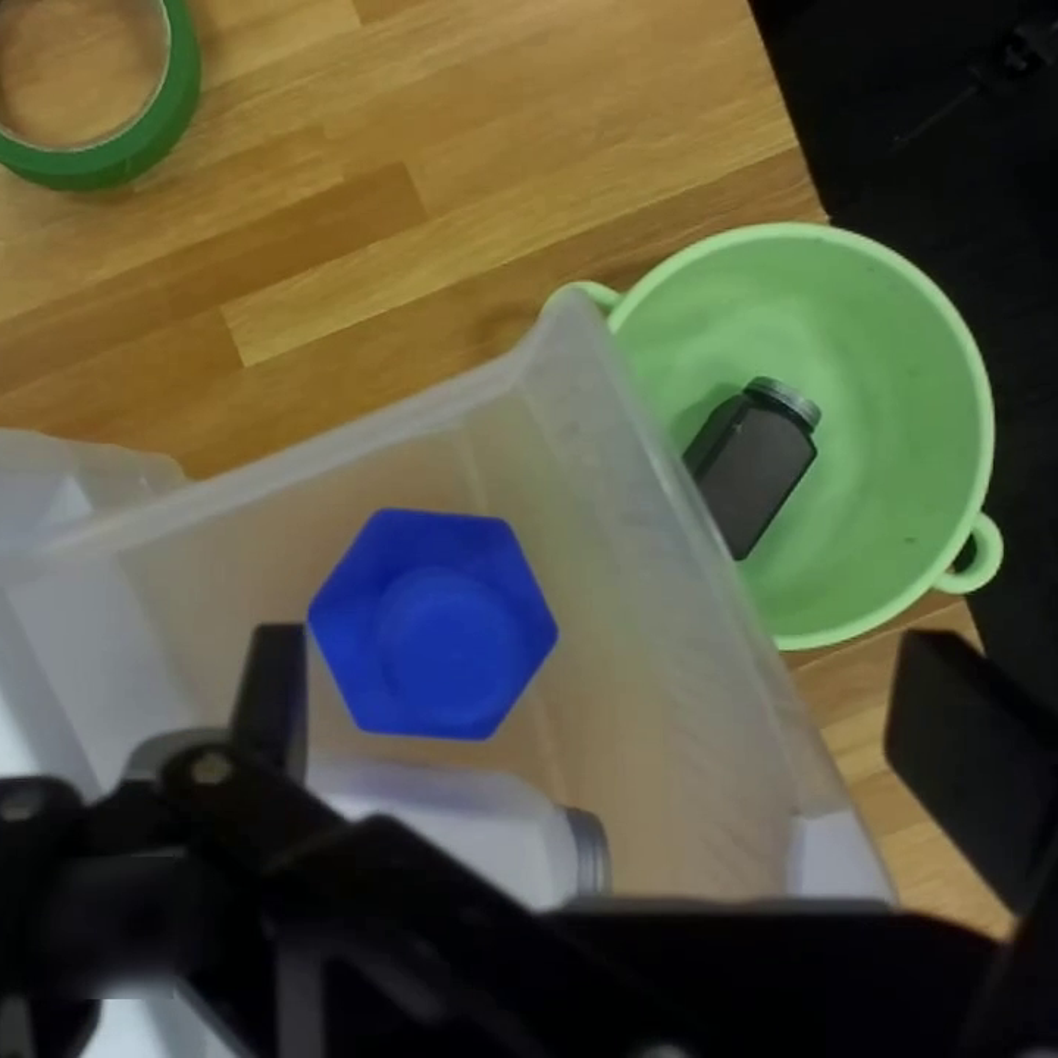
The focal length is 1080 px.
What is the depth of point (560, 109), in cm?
44.5
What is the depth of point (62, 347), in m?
0.440
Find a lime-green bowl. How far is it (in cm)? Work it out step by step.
Location: (791, 303)
Edges: (730, 232), (929, 588)
Size in pixels = sqrt((929 - 730)**2 + (588 - 232)**2) = 408 px
Physical size ~ 15.2 cm
Depth = focal length * physical size / size in pixels = 1080 * 15.2 / 408 = 40.2 cm
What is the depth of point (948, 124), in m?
1.249
